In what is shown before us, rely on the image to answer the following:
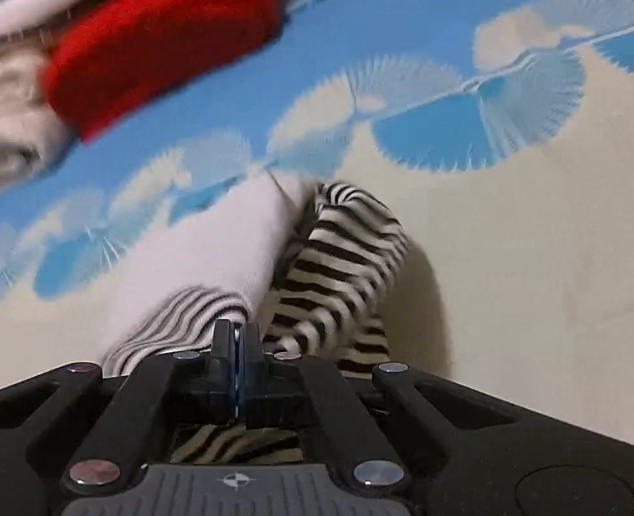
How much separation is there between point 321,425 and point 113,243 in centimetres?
66.3

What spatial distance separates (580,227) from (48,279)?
72.6 cm

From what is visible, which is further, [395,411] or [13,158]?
[13,158]

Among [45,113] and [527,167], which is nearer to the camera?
[527,167]

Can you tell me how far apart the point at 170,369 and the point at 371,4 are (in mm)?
937

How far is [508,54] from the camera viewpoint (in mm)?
534

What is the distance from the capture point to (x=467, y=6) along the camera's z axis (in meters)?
0.68

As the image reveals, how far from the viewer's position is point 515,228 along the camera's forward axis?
367 millimetres

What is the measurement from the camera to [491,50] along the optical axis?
56.0cm

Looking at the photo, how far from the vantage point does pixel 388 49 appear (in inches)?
27.23

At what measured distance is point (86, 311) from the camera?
1.880 feet

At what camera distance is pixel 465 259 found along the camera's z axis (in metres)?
0.37

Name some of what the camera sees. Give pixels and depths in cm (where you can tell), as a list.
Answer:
- striped garment (339,277)
- red blanket (165,38): 92.6 cm

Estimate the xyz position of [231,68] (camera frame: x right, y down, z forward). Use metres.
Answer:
(-0.178, -0.410, 0.984)

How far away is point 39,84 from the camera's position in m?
1.04

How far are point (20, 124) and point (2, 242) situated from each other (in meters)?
0.34

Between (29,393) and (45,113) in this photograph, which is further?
(45,113)

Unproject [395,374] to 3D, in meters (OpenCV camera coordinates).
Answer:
(0.016, 0.023, 0.094)
